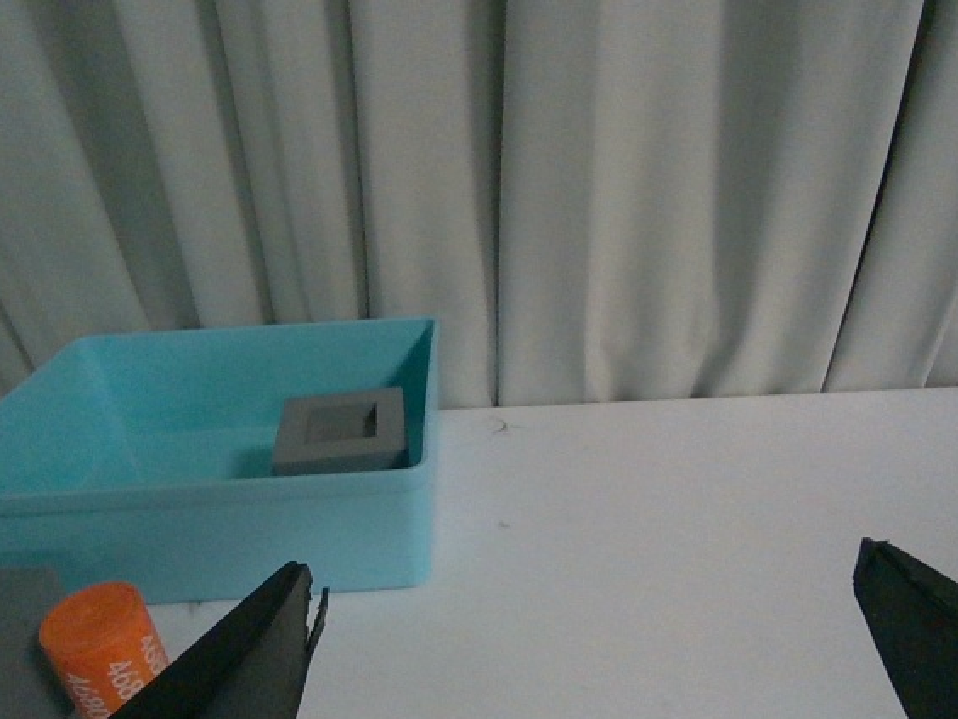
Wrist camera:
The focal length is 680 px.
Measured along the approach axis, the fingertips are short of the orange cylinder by 146mm.
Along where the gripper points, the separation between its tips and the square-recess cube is 343mm.
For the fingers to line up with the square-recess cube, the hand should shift 124mm left.
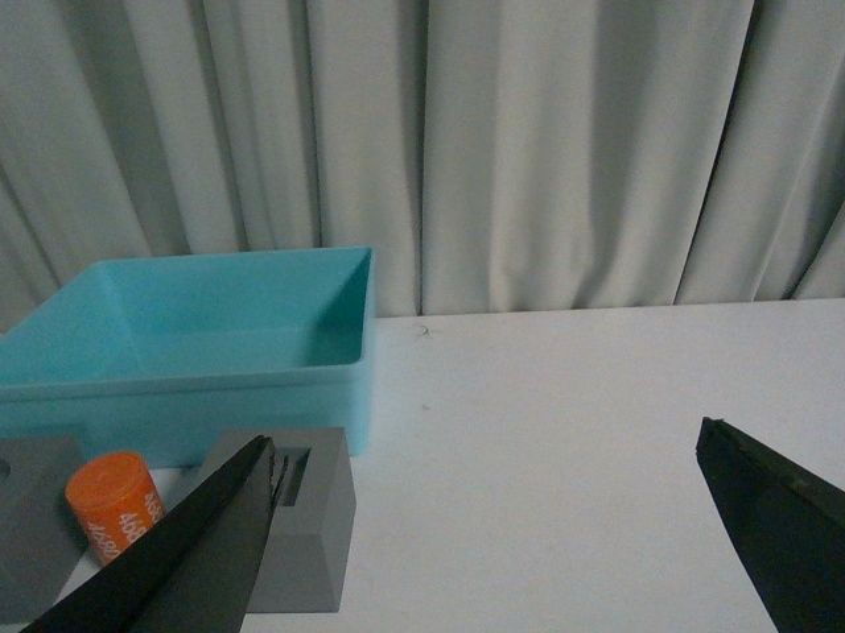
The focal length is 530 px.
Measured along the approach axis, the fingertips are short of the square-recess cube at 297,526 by 124mm.
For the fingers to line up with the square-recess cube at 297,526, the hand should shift 80mm left.
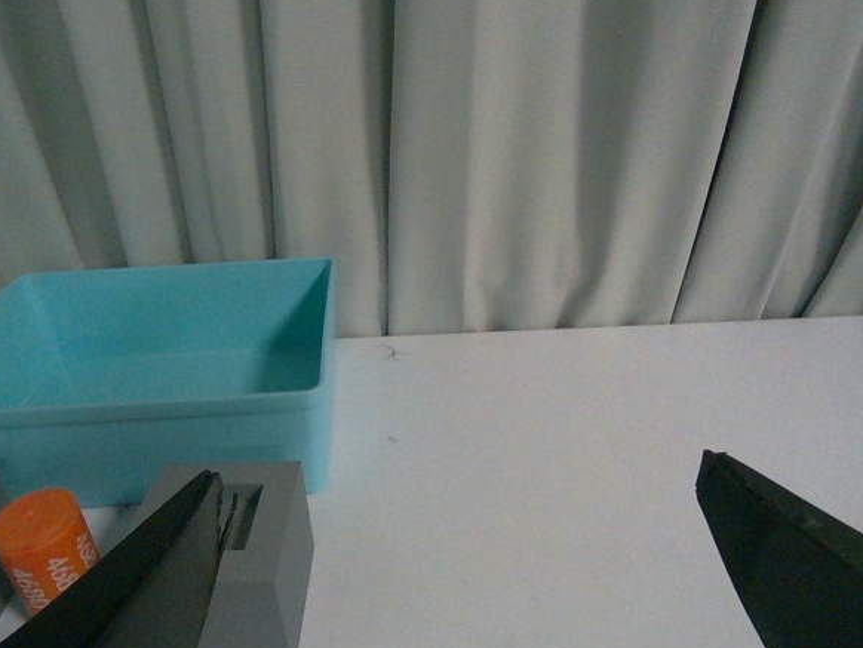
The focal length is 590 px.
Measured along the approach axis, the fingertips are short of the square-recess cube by 127mm.
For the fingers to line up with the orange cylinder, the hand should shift 202mm left.
